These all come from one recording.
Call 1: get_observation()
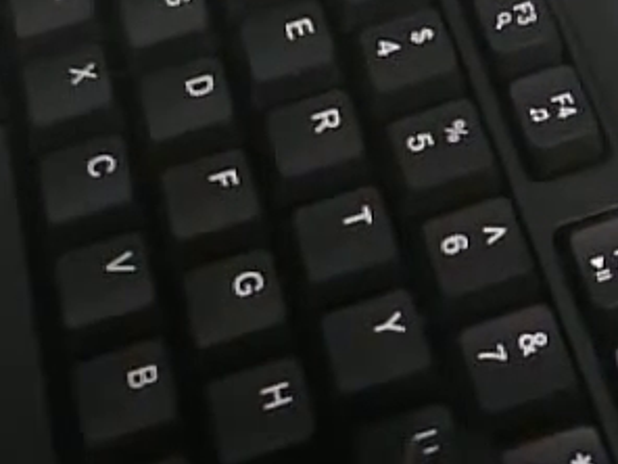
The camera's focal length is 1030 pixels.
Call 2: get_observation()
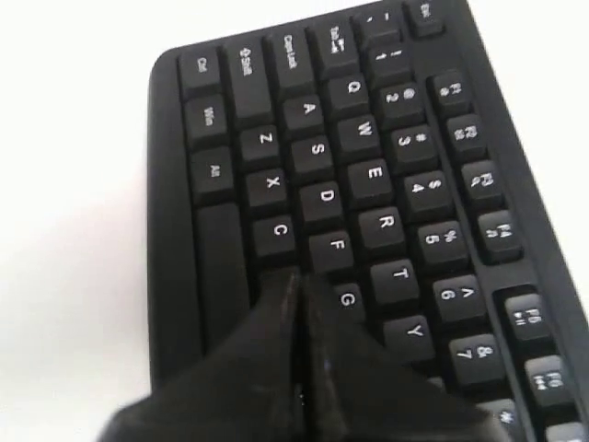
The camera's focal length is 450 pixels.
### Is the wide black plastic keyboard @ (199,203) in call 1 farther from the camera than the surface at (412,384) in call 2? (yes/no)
yes

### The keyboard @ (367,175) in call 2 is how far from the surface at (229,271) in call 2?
6.0 cm

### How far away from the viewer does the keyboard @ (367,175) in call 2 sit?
16.6 cm

